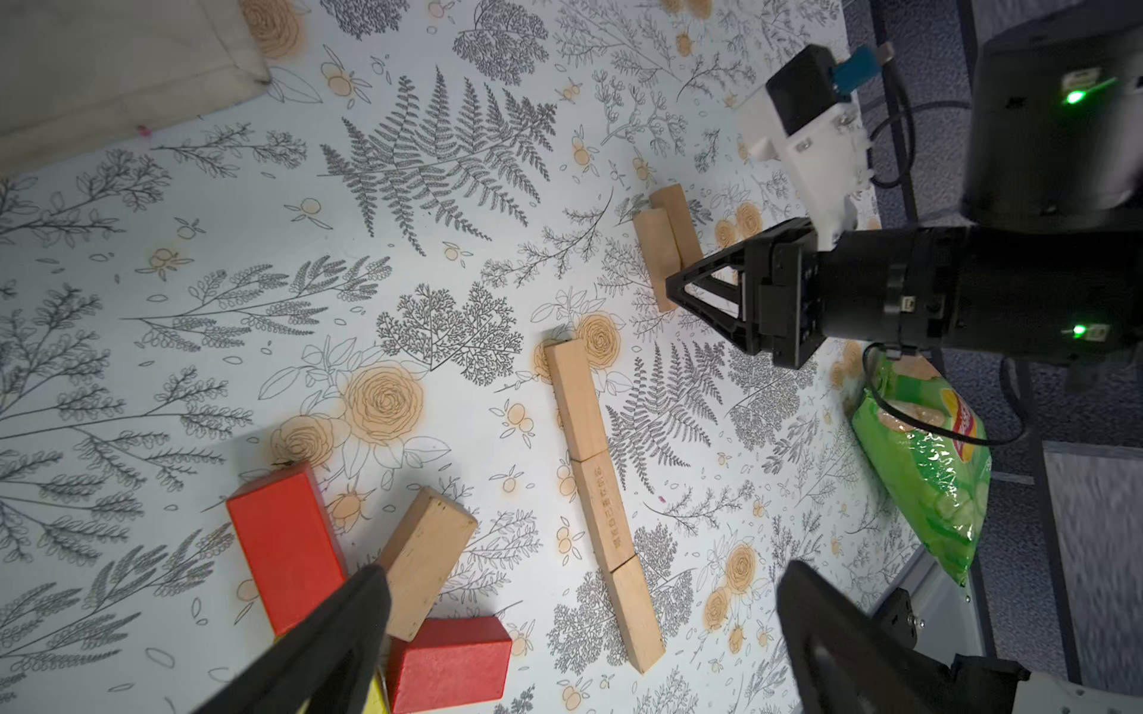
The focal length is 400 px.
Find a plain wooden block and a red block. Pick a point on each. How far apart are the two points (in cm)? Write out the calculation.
Plain wooden block: at (569, 368), depth ≈ 26.7 cm
Red block: at (283, 529), depth ≈ 17.3 cm
Gap across the image ≈ 13.7 cm
Depth gap = 26.7 - 17.3 = 9.4 cm
Total distance = √(gap across the image² + depth gap²) = √(13.7² + 9.4²) = 16.6 cm
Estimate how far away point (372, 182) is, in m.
0.226
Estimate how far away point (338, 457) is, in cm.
21.0
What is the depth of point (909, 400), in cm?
42.3
